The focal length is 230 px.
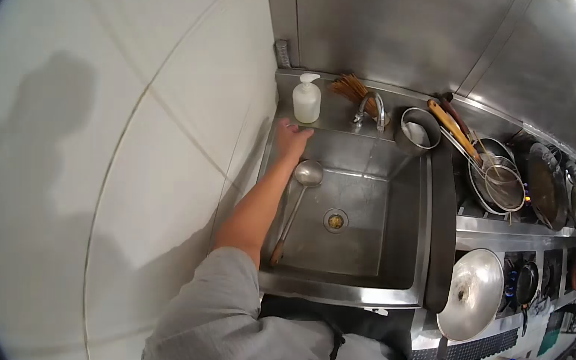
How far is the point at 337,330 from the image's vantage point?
0.829 feet

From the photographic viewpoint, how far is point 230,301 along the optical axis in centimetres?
21.8

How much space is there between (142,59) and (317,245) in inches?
36.97

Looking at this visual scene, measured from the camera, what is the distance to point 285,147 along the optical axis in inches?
21.96

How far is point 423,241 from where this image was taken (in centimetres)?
62.2

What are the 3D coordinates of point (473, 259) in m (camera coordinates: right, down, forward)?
(0.627, 0.282, 0.553)

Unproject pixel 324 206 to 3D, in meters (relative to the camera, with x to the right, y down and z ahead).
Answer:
(0.170, 0.125, 1.050)

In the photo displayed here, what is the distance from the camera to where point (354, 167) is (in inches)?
42.48

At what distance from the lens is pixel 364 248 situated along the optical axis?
96.3 cm

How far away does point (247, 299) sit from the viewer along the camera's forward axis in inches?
9.70

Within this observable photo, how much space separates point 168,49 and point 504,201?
3.115 ft

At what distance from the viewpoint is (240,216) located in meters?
0.419

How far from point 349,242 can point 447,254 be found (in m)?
0.515

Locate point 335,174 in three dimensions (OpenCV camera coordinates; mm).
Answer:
(228, -24, 1088)

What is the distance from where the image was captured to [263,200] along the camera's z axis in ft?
1.563

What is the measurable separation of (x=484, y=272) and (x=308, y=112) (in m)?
0.861
